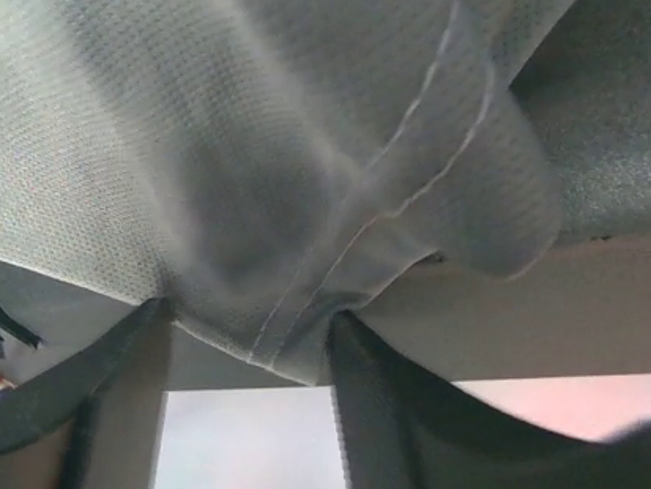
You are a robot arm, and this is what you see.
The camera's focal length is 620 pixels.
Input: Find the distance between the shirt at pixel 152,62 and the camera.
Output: It's roughly 10.1 cm from the lens.
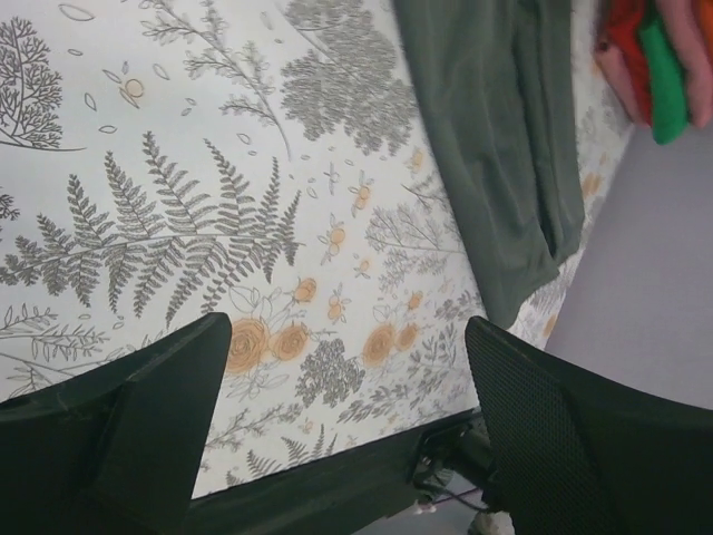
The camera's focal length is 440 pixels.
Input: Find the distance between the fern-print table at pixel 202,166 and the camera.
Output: It's roughly 22.1 cm from the lens.
